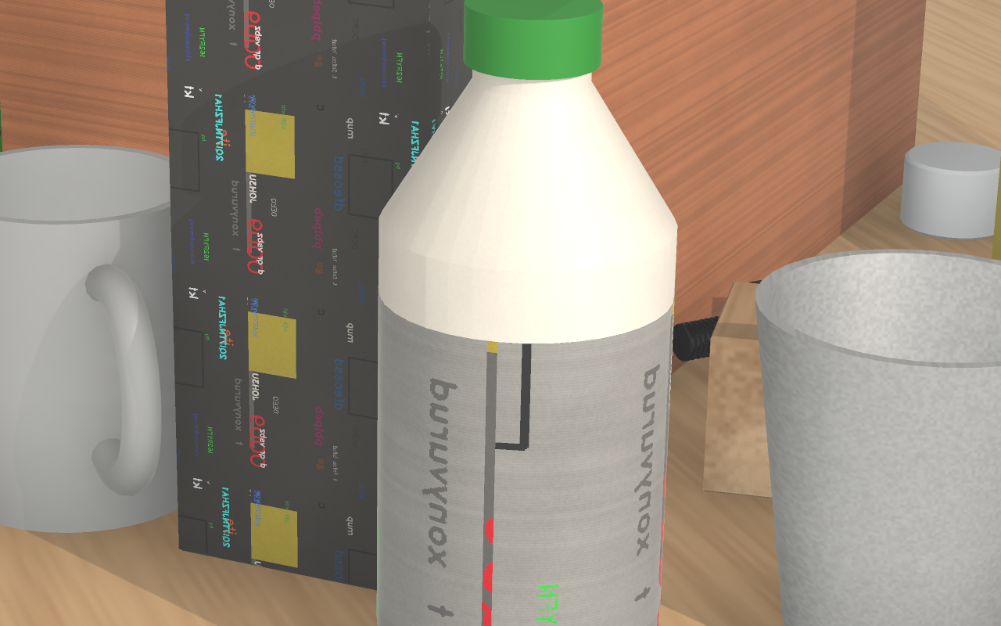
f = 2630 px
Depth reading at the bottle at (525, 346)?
22.1 inches
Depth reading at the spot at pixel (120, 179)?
28.6 inches
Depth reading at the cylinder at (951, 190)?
36.5 inches
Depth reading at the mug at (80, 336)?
26.6 inches
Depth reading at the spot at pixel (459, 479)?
22.6 inches
